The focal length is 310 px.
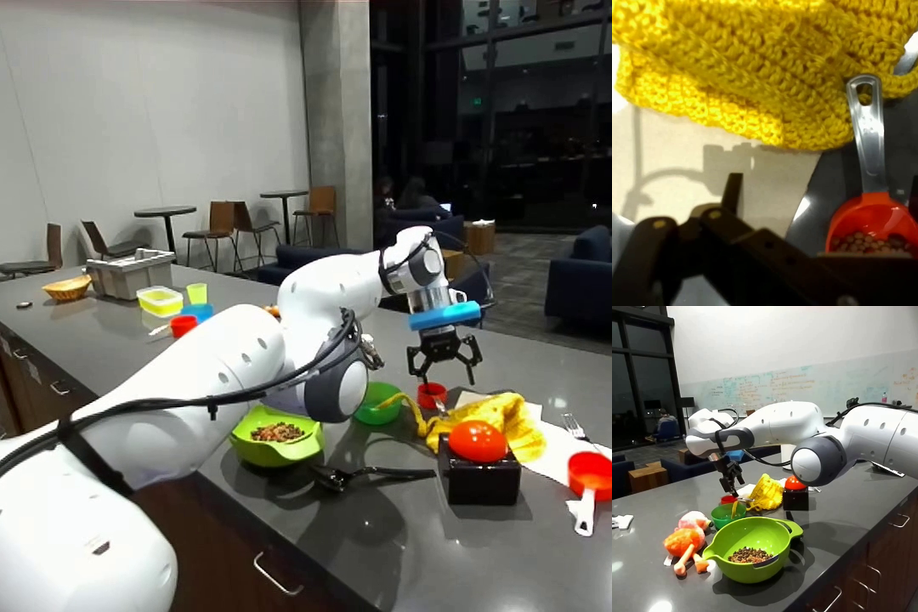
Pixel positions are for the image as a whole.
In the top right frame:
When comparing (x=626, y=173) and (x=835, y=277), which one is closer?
(x=835, y=277)

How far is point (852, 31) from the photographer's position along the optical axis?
18.2 cm

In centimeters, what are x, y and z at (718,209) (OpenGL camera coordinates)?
(-1.7, -2.1, -11.7)

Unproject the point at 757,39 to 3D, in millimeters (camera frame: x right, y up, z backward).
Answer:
(-4, 57, -157)

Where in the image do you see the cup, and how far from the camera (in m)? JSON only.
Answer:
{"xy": [881, 217], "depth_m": 0.202}

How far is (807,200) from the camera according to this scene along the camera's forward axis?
0.217 m

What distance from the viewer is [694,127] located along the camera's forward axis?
228 millimetres

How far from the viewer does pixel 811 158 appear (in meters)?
0.212

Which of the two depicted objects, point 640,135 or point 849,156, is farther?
point 640,135

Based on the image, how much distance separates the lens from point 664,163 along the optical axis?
234 mm

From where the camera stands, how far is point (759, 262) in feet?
0.276

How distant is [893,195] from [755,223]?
3.78 inches

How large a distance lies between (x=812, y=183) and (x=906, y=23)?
114mm

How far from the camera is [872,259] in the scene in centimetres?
9.5

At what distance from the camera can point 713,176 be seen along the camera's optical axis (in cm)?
22.6

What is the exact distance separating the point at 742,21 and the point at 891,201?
0.437 feet

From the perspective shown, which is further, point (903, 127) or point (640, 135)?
point (640, 135)

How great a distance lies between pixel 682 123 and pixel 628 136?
0.151 ft
